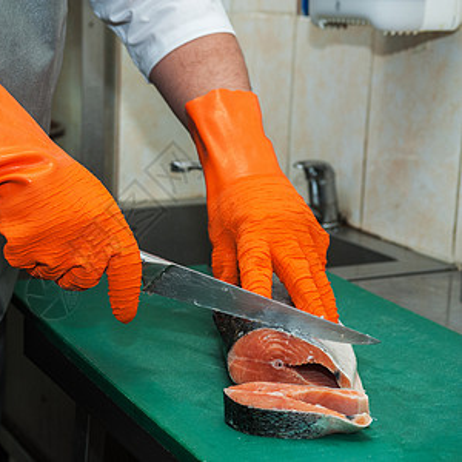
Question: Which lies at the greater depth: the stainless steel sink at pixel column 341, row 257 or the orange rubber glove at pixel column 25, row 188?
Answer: The stainless steel sink

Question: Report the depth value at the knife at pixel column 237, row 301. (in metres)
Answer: Around 1.134 metres

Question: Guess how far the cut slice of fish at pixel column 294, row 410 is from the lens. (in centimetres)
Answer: Around 105.9 centimetres

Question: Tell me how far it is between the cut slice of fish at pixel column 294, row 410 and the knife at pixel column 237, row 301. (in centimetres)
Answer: Around 12.0 centimetres

